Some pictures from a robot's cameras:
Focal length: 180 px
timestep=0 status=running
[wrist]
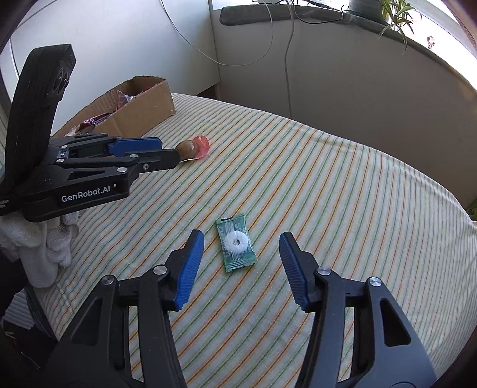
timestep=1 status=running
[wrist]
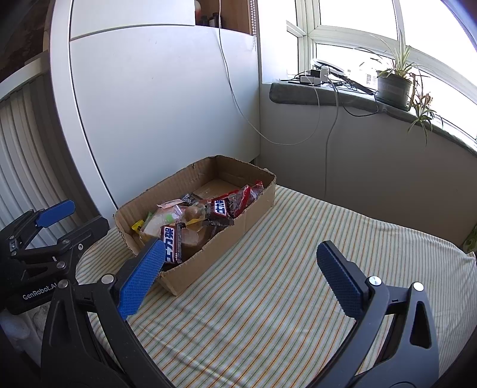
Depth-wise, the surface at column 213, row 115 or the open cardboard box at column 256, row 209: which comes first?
The open cardboard box at column 256, row 209

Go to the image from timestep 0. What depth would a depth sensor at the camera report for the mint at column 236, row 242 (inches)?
Approximately 5.4 inches

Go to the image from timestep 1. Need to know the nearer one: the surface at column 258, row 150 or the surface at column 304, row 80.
The surface at column 304, row 80

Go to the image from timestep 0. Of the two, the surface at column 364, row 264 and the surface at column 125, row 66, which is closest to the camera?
The surface at column 364, row 264

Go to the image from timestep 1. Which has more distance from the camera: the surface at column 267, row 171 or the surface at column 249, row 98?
The surface at column 249, row 98

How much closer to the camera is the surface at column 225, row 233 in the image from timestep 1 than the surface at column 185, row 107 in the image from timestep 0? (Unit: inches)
1.7 inches

